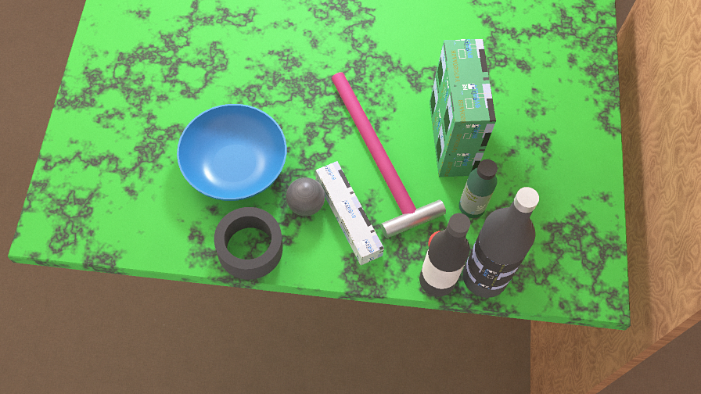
Distance between the ball near (x=305, y=196) and the box near (x=461, y=107) please
Give it in feet. 1.0
Give the depth of the spot at (x=37, y=174) relative to the camera. Give it in feet. 4.6
Tell me how far into the scene the ball near (x=305, y=196) sits, measured from the camera. Give it in feet. 4.4
what is distance between the spot at (x=420, y=19) and the bottle near (x=501, y=245)
Give it in feet. 1.9
